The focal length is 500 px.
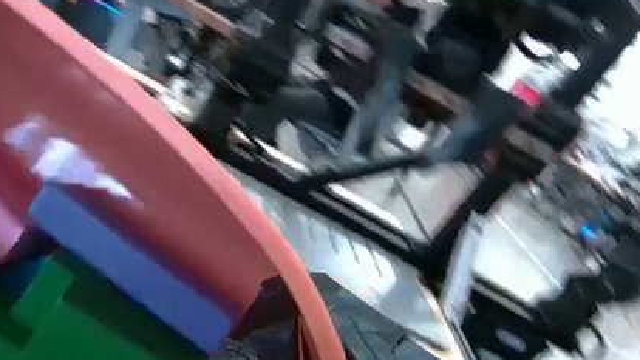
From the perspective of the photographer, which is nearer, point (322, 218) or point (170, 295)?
point (170, 295)

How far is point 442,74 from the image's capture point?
1.174 ft

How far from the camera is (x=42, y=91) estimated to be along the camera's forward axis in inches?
5.17

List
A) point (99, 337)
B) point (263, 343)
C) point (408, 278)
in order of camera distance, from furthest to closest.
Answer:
point (408, 278)
point (99, 337)
point (263, 343)

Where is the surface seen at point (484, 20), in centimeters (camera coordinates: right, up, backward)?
(10.4, 10.2, -34.5)

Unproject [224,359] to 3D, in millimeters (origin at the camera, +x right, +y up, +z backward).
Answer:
(-13, -24, -65)

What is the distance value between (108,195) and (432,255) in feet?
2.13

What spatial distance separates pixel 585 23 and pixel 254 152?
43.2 cm

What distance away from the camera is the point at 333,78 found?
36.8cm

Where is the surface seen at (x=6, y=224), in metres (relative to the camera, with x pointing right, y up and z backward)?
(-0.088, -0.012, -0.130)

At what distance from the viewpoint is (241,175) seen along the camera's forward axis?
2.200ft

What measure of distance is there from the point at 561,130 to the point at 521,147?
0.03 m

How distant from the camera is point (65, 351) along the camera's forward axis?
0.410ft

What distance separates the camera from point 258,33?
0.61 meters

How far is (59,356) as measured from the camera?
125 mm

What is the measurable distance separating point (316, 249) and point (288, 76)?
0.704 feet

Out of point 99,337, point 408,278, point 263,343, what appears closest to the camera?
point 263,343

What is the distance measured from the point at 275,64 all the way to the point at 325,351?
573 millimetres

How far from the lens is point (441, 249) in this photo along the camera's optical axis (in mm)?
732

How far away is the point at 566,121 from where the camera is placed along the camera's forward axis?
0.34 m

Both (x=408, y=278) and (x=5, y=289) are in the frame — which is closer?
(x=5, y=289)

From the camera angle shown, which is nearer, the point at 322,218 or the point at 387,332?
the point at 387,332

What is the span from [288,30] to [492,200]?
1.162 ft
